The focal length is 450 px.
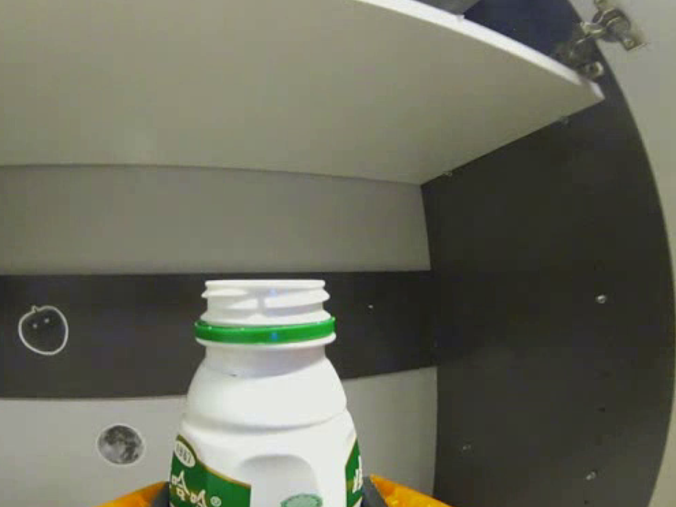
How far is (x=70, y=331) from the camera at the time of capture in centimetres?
30.4

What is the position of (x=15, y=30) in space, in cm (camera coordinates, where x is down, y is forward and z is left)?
(-13.5, 14.9, 15.5)

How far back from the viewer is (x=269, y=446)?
99 mm

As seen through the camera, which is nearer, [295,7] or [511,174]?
[295,7]

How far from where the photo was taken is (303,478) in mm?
99

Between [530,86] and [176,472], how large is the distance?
0.326 meters

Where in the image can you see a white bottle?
(266, 462)

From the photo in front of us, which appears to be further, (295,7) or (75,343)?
(75,343)

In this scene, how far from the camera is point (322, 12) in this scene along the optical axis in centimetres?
19.3

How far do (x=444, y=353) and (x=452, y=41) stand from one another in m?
0.354

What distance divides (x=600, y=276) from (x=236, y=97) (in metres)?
0.300

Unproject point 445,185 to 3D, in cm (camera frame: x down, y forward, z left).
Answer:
(-8.5, 46.5, -12.0)

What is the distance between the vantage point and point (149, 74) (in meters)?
0.226

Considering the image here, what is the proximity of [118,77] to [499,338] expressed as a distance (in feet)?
1.287

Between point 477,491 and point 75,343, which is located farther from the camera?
point 477,491

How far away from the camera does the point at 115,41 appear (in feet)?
0.610

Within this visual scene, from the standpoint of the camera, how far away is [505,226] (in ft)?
1.270

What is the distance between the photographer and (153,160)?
0.356 metres
